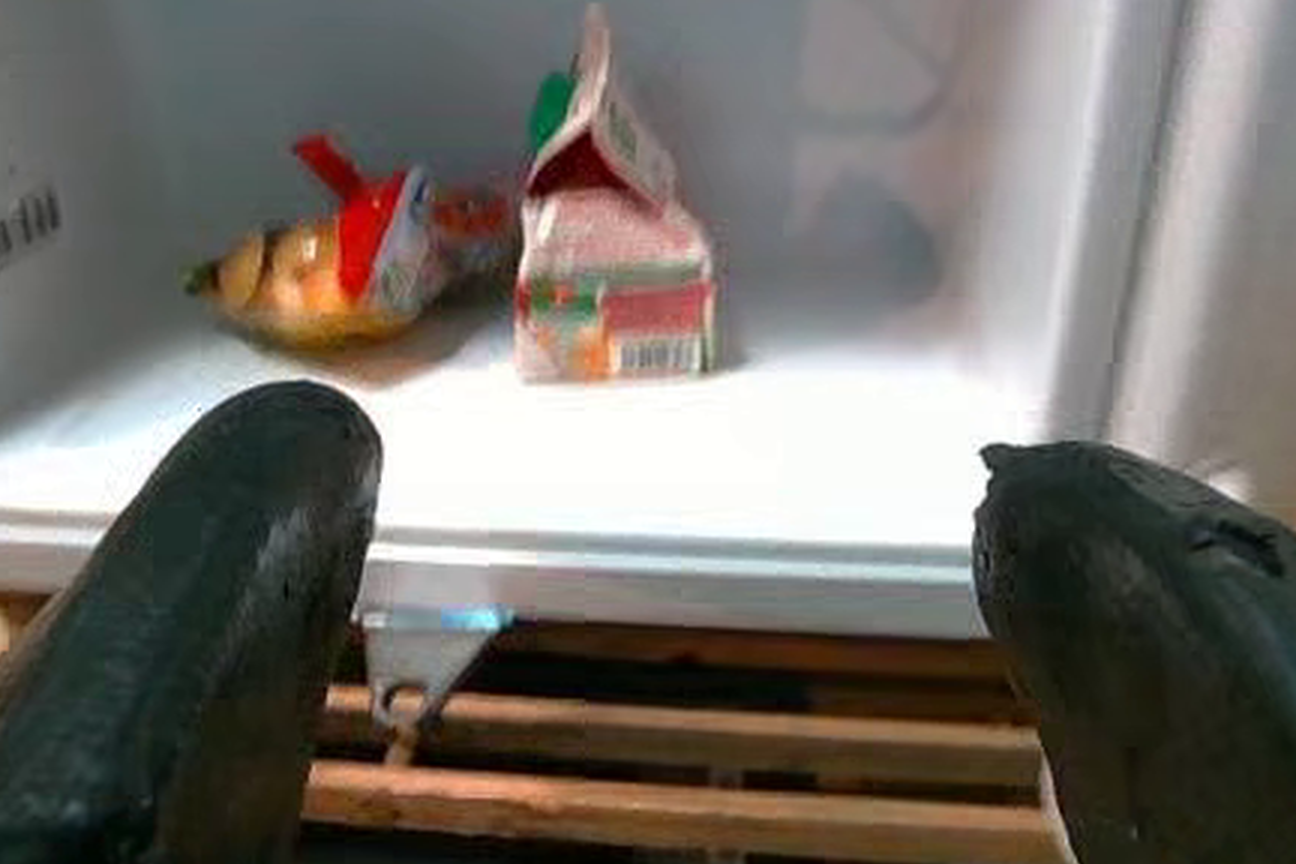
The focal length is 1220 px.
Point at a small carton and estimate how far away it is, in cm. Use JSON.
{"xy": [607, 244], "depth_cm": 41.1}
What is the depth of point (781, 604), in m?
0.366
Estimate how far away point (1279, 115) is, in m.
0.261
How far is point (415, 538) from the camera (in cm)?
37.4
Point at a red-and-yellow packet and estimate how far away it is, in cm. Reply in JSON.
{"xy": [331, 268], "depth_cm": 43.0}
